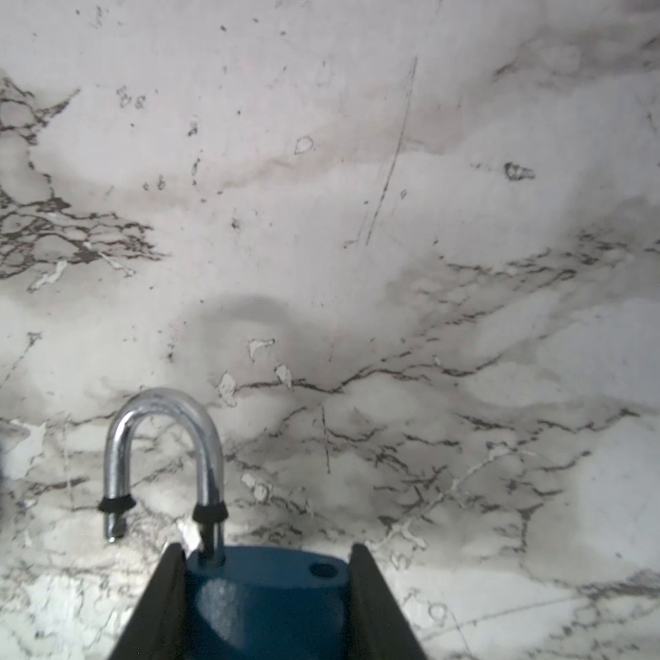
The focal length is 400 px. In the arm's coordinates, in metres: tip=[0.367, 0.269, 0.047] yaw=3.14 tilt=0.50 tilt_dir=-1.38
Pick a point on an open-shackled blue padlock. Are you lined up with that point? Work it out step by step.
Open-shackled blue padlock: at (266, 624)
Where the gripper would land: (271, 568)
Error right in the image ≈ 0.000 m
Error up in the image ≈ -0.002 m
Image right, in the arm's axes = (cos(yaw), sin(yaw)) = (cos(3.14), sin(3.14)) = (-1.000, 0.002)
Image up, in the arm's axes = (-sin(yaw), cos(yaw)) = (-0.002, -1.000)
Move = error right × image right + error up × image up = 0.000 × (-1.000, 0.002) + (-0.002) × (-0.002, -1.000) = (0.000, 0.002) m
New position = tip + move = (0.367, 0.269) + (0.000, 0.002) = (0.367, 0.271) m
Distance to move = √(0.000² + 0.002²) = 0.002 m
Lined up (within 0.02 m)? 0.002 < 0.02, so yes
